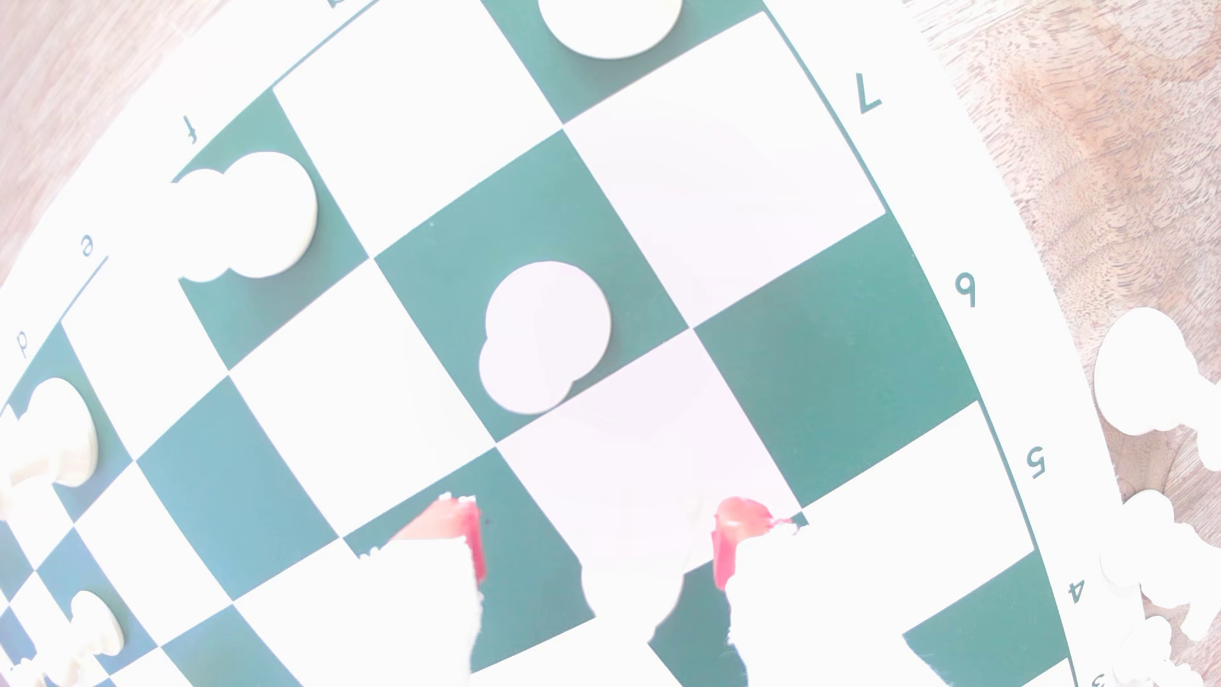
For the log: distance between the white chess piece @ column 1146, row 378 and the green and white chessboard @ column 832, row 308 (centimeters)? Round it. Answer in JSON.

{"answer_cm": 7}

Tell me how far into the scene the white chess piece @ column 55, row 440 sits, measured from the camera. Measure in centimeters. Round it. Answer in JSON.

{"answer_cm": 12}

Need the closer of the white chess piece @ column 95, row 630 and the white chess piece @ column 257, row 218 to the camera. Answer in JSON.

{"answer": "white chess piece @ column 257, row 218"}

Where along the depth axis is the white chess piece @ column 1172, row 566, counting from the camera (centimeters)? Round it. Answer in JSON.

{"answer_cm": 12}

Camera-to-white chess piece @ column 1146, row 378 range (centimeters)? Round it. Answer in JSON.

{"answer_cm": 12}

